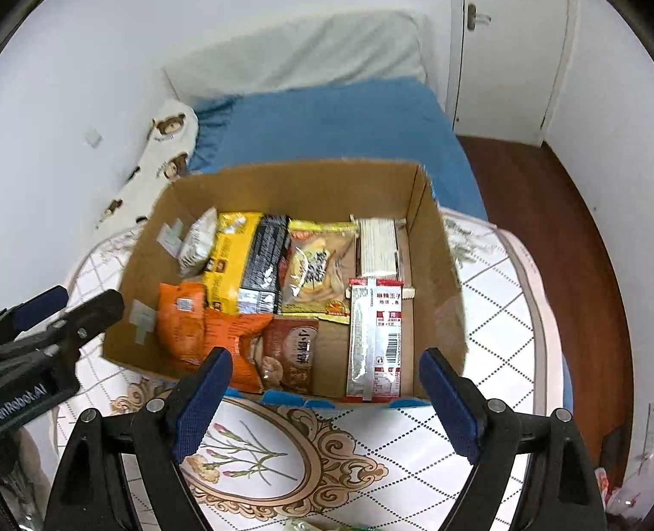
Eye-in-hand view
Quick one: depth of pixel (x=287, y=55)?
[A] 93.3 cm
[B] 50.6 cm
[A] 93.3 cm
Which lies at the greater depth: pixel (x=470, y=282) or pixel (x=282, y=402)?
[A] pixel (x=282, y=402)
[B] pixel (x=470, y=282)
[B] pixel (x=470, y=282)
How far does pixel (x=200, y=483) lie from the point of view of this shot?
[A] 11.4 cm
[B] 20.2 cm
[B] 20.2 cm
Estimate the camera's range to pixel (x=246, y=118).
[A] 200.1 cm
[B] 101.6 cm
[B] 101.6 cm
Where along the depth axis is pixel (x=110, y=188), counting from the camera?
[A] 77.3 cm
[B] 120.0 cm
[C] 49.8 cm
[A] 77.3 cm
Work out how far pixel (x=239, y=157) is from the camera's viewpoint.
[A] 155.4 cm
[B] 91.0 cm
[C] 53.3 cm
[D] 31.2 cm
[B] 91.0 cm
